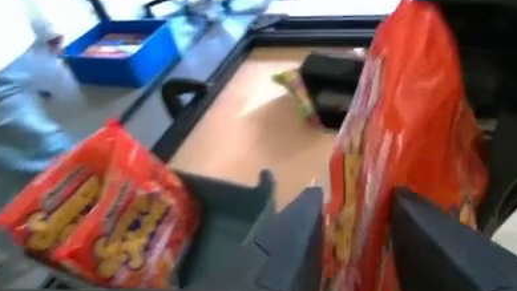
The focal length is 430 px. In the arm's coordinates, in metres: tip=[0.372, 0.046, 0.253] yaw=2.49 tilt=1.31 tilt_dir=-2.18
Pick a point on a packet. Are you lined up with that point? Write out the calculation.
Packet: at (122, 249)
Where the gripper would land if lowered straight down: (354, 203)
Offset right in the image: about -0.189 m
Offset up in the image: about 0.142 m (measured parallel to the ground, though from here the point appears below the landing spot)
Image right, in the arm's axes = (cos(yaw), sin(yaw)) = (cos(2.49), sin(2.49)) = (-0.795, 0.606)
Image up, in the arm's axes = (-sin(yaw), cos(yaw)) = (-0.606, -0.795)
Move = offset right * image right + offset up * image up = -0.189 * (-0.795, 0.606) + 0.142 * (-0.606, -0.795) = (0.064, -0.227) m
Goal = tip + move = (0.372, 0.046) + (0.064, -0.227) = (0.436, -0.181) m
Length of the move = sqrt(0.064^2 + (-0.227)^2) = 0.236 m
Lined up (within 0.02 m)? 0.236 >= 0.02, so no
